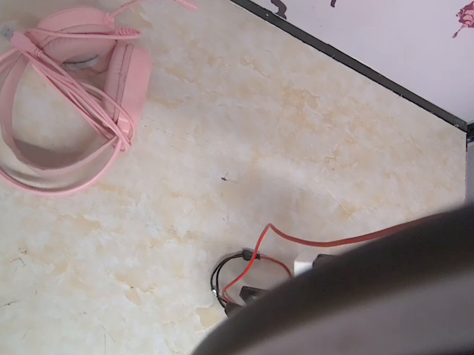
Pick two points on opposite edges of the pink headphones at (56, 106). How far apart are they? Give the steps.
Physical size: about 22.2 cm
Edge pixels: (17, 188), (103, 12)
Apparent size = sqrt((103 - 17)^2 + (188 - 12)^2) = 196 px
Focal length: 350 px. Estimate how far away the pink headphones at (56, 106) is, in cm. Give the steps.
Depth = focal length * physical size / apparent size = 350 * 22.2 / 196 = 39.6 cm
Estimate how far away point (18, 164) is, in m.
0.436
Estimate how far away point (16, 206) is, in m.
0.427
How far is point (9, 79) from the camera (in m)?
0.402
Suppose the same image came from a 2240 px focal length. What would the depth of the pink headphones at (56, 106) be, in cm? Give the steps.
Depth = focal length * physical size / apparent size = 2240 * 22.2 / 196 = 253.7 cm
